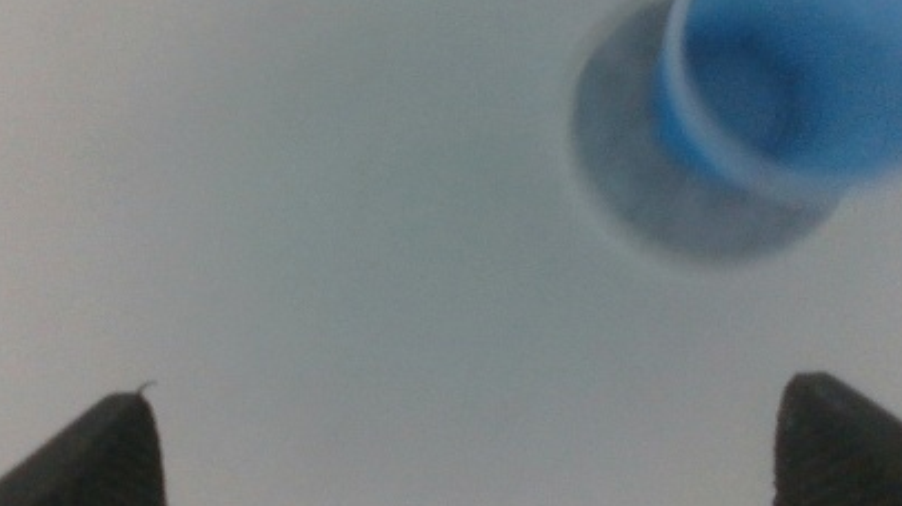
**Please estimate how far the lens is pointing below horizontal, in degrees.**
88

